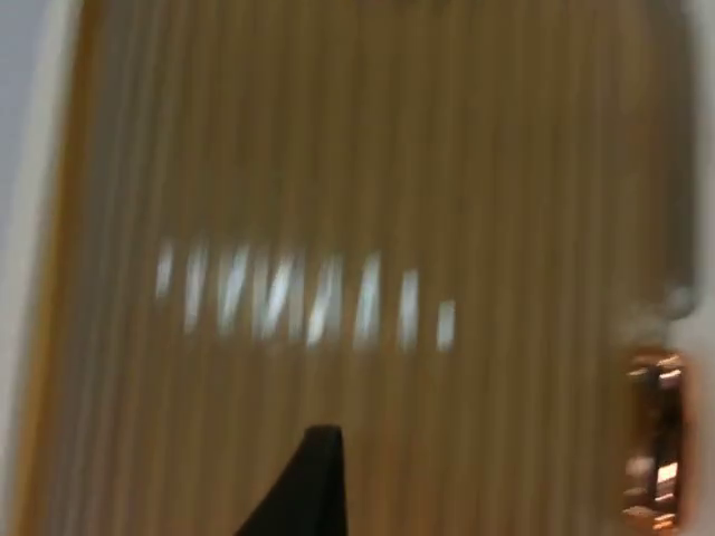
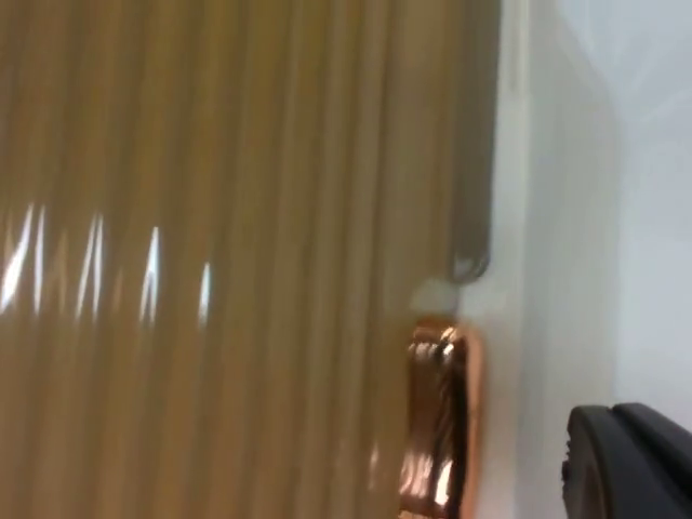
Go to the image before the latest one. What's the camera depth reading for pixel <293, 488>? 3.7 inches
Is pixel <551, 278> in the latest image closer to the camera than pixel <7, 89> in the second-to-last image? No
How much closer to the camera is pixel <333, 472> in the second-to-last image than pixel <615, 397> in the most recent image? 5.9 inches
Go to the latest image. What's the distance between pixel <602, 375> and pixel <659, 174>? 3.1 inches
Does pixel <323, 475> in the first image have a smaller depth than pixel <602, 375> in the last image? Yes
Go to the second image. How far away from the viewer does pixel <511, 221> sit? 10.3 inches
